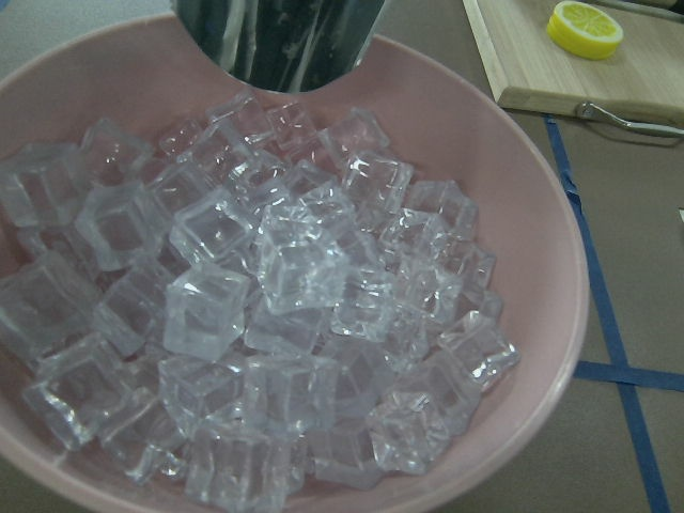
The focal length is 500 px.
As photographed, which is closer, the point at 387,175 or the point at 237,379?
the point at 237,379

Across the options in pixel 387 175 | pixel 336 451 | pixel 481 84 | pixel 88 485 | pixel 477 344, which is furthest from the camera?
pixel 481 84

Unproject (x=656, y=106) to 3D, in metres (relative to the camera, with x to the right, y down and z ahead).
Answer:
(0.243, -0.119, 0.383)

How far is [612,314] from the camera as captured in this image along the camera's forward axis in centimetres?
27.7

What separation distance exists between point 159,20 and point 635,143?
0.344 m

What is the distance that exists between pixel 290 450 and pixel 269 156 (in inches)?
4.95

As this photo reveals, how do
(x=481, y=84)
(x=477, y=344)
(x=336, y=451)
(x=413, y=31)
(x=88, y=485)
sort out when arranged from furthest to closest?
(x=413, y=31) → (x=481, y=84) → (x=477, y=344) → (x=336, y=451) → (x=88, y=485)

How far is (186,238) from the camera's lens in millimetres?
183

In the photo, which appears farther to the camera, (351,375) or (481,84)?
(481,84)

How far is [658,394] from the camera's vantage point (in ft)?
0.829

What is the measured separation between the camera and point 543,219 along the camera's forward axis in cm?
19.0

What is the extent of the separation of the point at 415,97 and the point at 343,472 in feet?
0.520

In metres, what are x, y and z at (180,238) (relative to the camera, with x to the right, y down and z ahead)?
(-0.059, -0.008, 0.182)

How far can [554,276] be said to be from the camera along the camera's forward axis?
17.8cm

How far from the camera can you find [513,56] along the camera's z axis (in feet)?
1.263

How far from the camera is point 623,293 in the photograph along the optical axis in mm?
288

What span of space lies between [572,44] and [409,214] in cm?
28.5

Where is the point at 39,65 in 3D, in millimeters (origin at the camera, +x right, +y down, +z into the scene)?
(-103, -66, 169)

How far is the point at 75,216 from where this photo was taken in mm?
175

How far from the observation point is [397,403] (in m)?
0.170

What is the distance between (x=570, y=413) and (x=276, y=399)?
15.4 centimetres

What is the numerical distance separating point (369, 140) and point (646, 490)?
20.3cm

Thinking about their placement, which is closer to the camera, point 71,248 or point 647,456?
point 71,248
